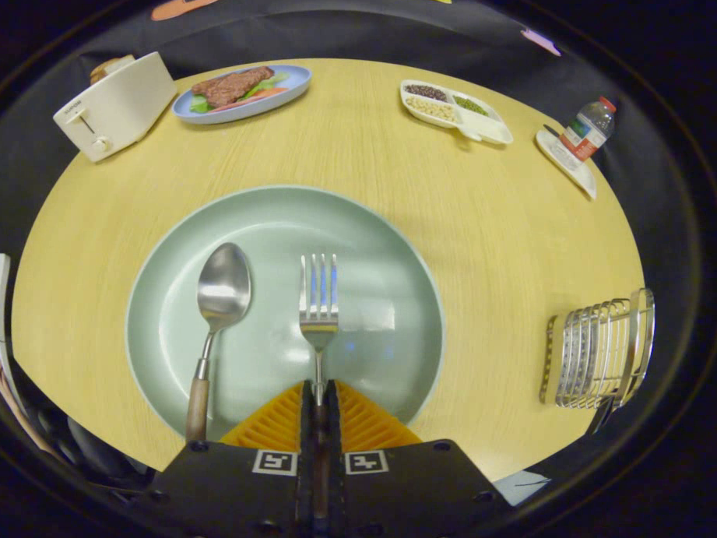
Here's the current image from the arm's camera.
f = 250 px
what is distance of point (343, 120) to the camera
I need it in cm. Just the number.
24.7
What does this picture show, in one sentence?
It shows a gripper holding a fork above a pale green plate on a round-edged table set with food, a toaster and other kitchen items.
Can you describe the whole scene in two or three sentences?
A gripper with orange and black fingers holds a fork over a large pale green plate, where a spoon also rests. Around the plate on a light wood-coloured table are a white toaster, a dish of meat with greens, a divided white dish of beans or grains, a bottle on a small white dish, and a metal wire rack. The surroundings beyond the table are dark.
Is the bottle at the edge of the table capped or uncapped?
Capped
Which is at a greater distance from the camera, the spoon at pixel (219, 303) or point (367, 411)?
spoon at pixel (219, 303)
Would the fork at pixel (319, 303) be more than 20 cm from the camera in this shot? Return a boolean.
False
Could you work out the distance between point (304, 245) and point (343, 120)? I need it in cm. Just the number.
20.1
